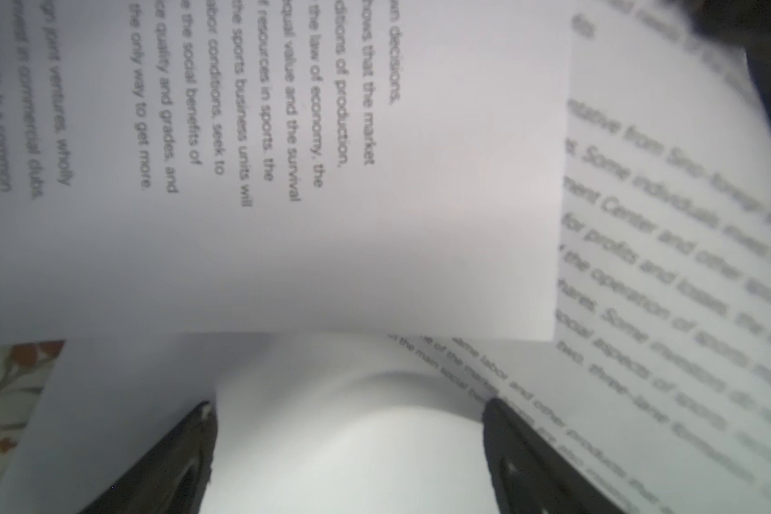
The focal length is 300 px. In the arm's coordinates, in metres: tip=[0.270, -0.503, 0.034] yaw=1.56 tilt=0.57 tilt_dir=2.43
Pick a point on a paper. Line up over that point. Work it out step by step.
Paper: at (209, 152)
Spot straight below the gripper: (337, 405)
Error right in the image ~ -0.038 m
Error up in the image ~ 0.076 m
Image right, in the arm's axes = (cos(yaw), sin(yaw)) = (cos(1.56), sin(1.56)) = (0.011, 1.000)
Image up, in the arm's axes = (-sin(yaw), cos(yaw)) = (-1.000, 0.011)
Move = error right * image right + error up * image up = -0.038 * (0.011, 1.000) + 0.076 * (-1.000, 0.011) = (-0.076, -0.037) m
New position = tip + move = (0.270, -0.503) + (-0.076, -0.037) = (0.194, -0.540) m
Distance to move = sqrt((-0.076)**2 + (-0.037)**2) = 0.085 m
Lined up before the move (within 0.02 m)? 0.085 >= 0.02, so no
